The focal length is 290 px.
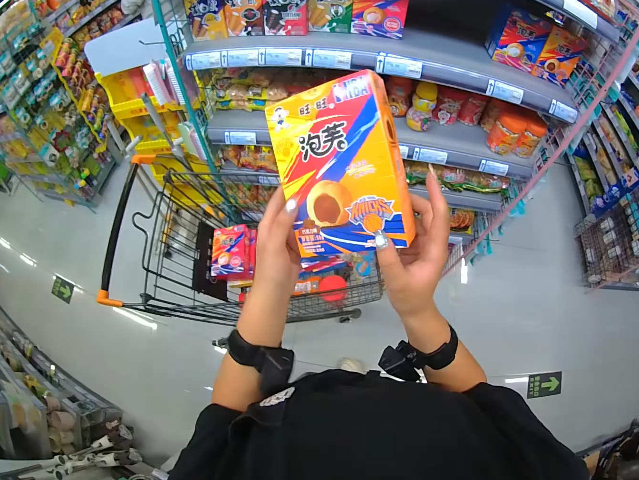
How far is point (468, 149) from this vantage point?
0.710 meters

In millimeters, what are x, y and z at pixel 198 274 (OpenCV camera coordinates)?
(-370, 107, 839)

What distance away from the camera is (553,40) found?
1.282ft

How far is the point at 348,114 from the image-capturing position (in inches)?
9.25

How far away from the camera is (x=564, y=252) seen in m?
1.488

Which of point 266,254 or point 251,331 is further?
point 251,331

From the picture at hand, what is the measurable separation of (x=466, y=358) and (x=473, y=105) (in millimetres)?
691

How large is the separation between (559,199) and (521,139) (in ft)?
5.186

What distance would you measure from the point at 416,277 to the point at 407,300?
2.7 cm

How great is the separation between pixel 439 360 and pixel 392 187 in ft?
0.737

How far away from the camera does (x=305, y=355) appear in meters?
1.414

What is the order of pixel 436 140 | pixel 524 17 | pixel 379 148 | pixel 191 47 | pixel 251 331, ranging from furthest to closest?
1. pixel 436 140
2. pixel 191 47
3. pixel 524 17
4. pixel 251 331
5. pixel 379 148

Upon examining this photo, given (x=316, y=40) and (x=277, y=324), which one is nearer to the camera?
(x=277, y=324)

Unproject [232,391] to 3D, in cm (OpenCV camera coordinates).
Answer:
(-11.2, 18.9, 32.1)

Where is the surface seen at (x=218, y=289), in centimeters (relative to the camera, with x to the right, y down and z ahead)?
(-33.0, 16.2, 91.0)

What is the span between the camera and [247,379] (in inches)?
12.75

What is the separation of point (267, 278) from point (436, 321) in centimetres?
19.1

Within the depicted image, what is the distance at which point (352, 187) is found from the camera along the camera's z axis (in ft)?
0.836

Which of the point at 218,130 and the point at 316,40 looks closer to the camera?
the point at 316,40

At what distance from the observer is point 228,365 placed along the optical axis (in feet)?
1.086

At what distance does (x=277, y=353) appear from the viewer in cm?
31.9

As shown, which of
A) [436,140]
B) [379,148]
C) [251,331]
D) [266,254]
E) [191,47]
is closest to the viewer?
[379,148]

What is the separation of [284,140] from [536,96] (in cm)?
59.8
